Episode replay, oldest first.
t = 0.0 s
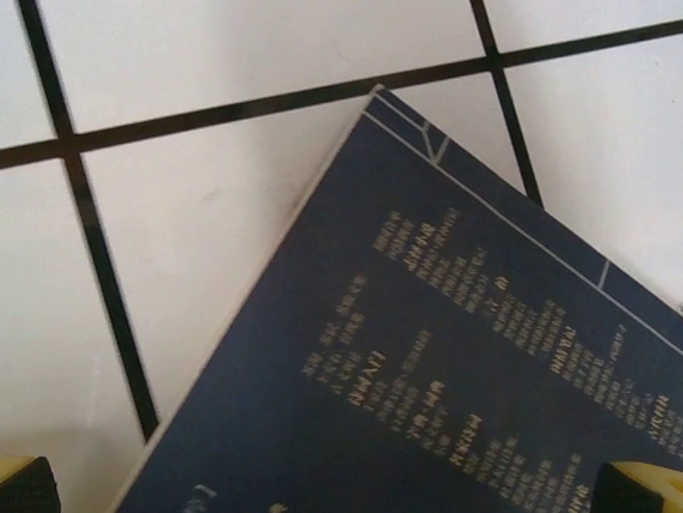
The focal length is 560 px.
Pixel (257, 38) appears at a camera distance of 12.1 cm.
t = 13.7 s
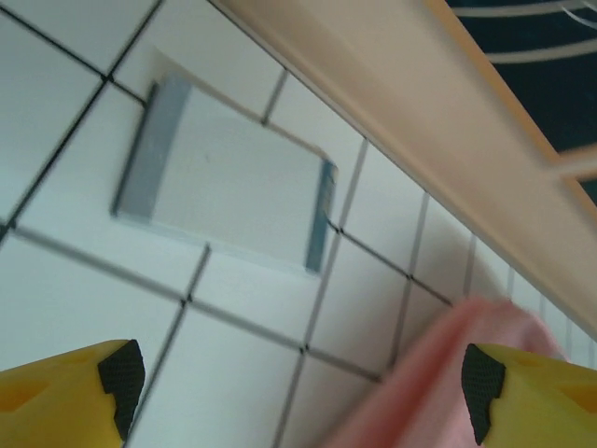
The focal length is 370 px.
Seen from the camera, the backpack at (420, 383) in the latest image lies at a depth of 29.0 cm.
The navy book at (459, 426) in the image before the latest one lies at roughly 10.8 cm from the camera.
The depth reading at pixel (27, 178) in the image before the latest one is 10.3 cm.
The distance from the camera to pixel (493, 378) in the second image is 8.0 cm.
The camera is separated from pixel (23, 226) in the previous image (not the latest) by 10.2 cm.
